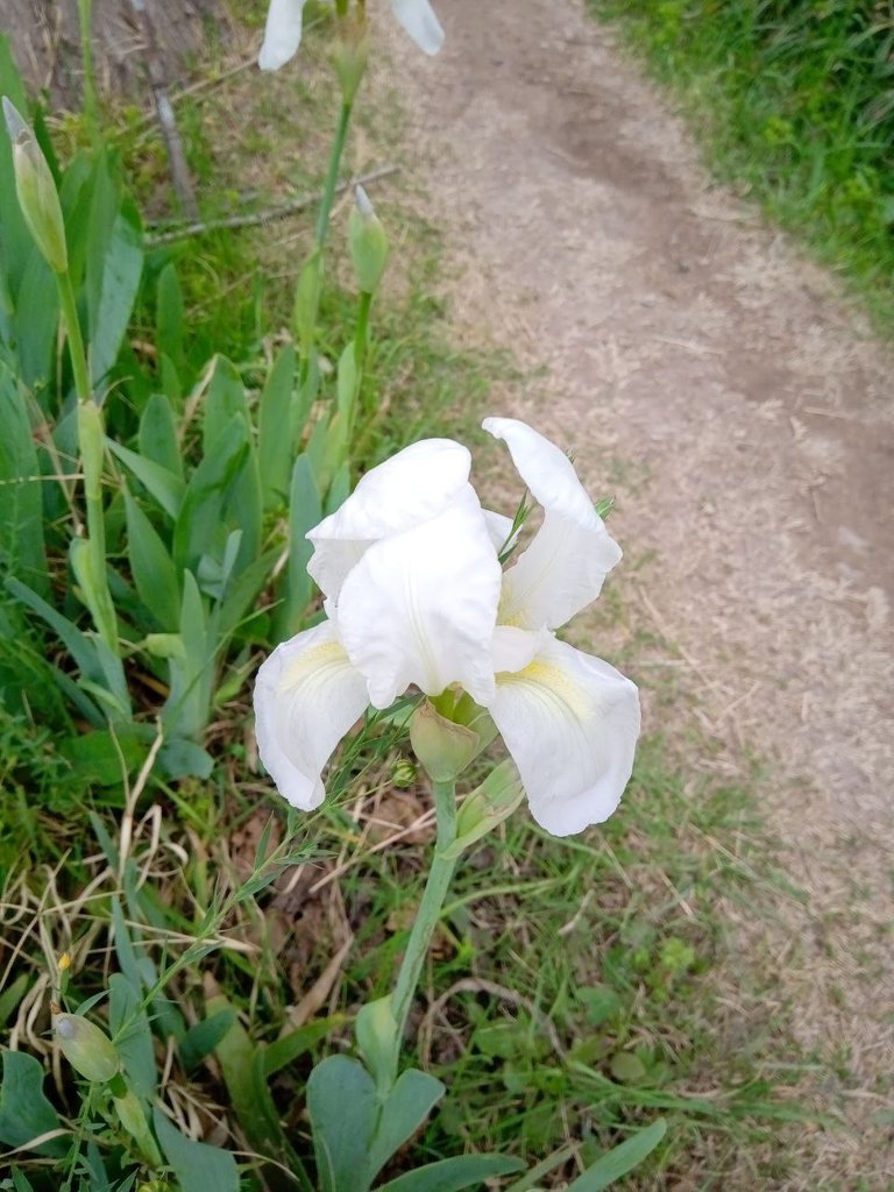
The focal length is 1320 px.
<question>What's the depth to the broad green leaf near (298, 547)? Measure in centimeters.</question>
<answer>60.8 cm</answer>
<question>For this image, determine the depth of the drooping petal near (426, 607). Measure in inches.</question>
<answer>13.8 in</answer>
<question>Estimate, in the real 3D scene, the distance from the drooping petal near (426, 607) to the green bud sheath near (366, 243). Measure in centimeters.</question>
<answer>27.3 cm</answer>
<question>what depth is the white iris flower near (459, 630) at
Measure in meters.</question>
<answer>0.349 m</answer>
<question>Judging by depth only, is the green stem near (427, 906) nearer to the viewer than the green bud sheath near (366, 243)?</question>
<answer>yes</answer>
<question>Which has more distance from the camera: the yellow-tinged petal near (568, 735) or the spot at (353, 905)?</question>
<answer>the spot at (353, 905)</answer>
